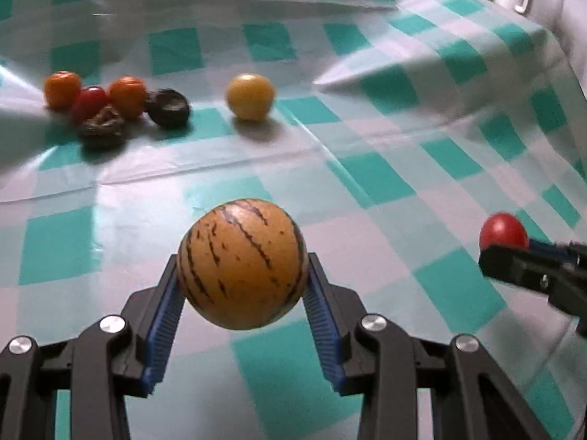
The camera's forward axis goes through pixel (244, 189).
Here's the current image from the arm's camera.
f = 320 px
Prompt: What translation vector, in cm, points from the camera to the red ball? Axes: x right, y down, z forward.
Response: (13.1, 2.4, 12.4)

